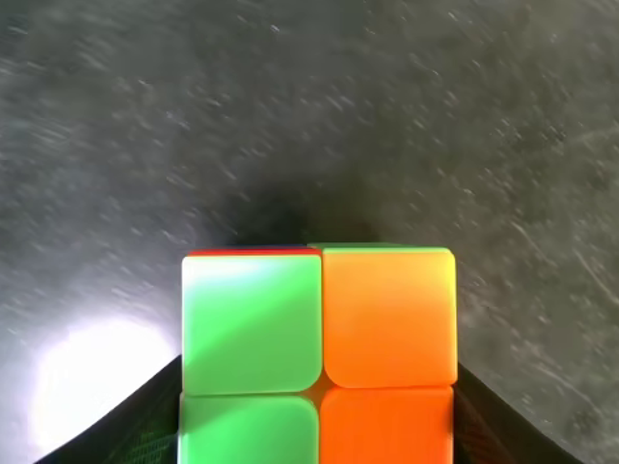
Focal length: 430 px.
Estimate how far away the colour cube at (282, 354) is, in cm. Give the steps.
Physical size ~ 5.0 cm
Opposite edges: (182, 354), (455, 354)
Apparent size = 455 - 182 = 273 px
Distance from the camera = focal length * physical size / apparent size = 430 * 5.0 / 273 = 7.9 cm
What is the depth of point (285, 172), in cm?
12.1
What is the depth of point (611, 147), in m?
0.131
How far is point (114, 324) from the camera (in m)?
0.118
